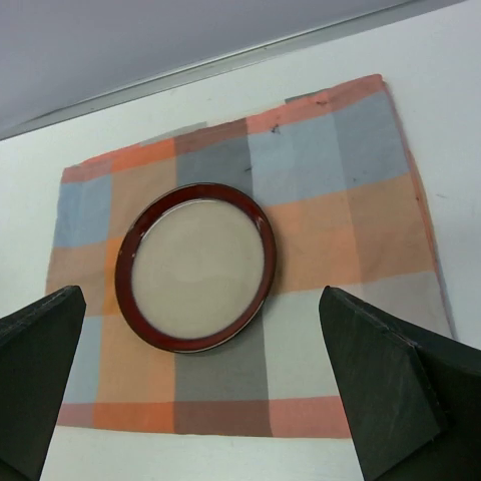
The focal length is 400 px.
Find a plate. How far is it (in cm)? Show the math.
Position in the image: (196, 261)
Edges: (133, 329), (257, 205)
Apparent size = sqrt((257 - 133)^2 + (329 - 205)^2) = 175 px
Physical size: about 20.1 cm
Depth = focal length * physical size / apparent size = 400 * 20.1 / 175 = 45.9 cm
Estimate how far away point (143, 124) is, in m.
0.591
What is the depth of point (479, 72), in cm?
41.1
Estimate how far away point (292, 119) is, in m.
0.483
